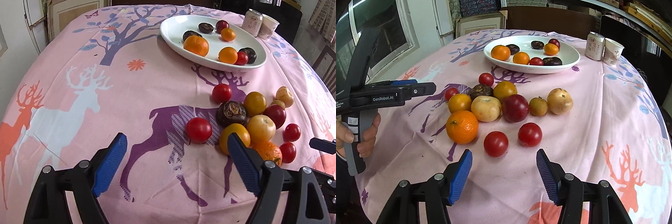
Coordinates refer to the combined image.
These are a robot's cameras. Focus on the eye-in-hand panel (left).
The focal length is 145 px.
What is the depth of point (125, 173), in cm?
13.3
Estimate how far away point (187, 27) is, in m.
0.36
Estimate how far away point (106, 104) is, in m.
0.18
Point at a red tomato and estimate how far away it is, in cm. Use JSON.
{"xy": [199, 130], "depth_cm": 15.6}
